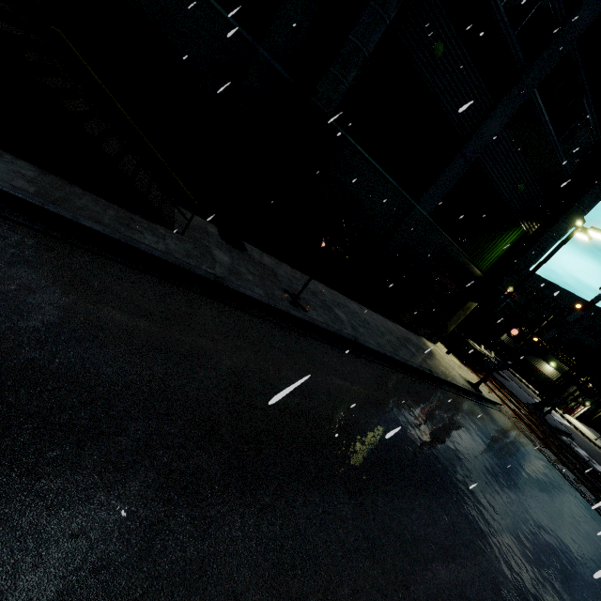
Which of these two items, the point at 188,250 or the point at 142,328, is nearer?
the point at 142,328

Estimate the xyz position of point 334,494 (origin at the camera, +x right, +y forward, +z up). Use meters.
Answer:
(0.50, 4.42, -2.85)

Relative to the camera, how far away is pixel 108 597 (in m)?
2.25

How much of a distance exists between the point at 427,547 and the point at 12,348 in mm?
6298

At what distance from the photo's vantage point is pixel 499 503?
7488 mm

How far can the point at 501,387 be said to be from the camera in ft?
69.5

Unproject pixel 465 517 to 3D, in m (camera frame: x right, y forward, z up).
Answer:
(3.32, 6.05, -4.38)

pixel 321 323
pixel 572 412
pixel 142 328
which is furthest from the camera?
pixel 572 412

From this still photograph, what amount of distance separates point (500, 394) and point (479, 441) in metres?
11.6

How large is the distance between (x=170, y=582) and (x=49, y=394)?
6.99ft

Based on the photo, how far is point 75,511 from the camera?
99.1 inches

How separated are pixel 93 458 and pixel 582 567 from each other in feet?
37.5

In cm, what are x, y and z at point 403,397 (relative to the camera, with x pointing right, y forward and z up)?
(315, 921, -298)

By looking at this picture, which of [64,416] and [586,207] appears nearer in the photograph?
[64,416]

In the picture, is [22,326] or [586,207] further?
[586,207]

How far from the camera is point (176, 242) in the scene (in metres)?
7.31

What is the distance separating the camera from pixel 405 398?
9.24 metres

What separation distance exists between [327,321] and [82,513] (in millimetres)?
7669

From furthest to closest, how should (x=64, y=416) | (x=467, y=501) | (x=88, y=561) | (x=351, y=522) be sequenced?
(x=467, y=501) > (x=351, y=522) > (x=64, y=416) > (x=88, y=561)

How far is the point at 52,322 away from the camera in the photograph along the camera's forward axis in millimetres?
3795

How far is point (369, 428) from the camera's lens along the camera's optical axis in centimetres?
652

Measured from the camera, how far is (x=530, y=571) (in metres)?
5.96

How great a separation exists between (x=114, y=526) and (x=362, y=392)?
6.07 m
